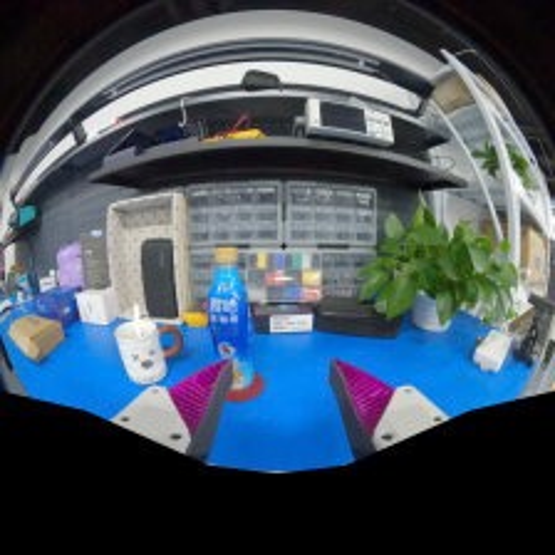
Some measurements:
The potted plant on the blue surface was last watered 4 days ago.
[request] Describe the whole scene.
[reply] A blue work surface holds a bottle with a blue label, a white mug with a face on it, a leafy plant in a white pot and several boxes. Behind them are clear-fronted storage drawers, with a dark shelf of equipment above. Two gripper fingers with magenta inner surfaces reach in from the bottom.
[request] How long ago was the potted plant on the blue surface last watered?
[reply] 4 days ago
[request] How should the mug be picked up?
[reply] Grip it gently by its brown handle and keep it upright so nothing spills or falls out.
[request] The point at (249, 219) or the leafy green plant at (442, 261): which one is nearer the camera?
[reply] The leafy green plant.
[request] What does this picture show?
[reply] It shows a gripper with two magenta-lined fingers facing a blue work surface that holds a bottle, a mug, a potted plant and various boxes.
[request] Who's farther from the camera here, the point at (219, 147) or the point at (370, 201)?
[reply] The point at (370, 201).
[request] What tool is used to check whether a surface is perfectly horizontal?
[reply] A spirit level
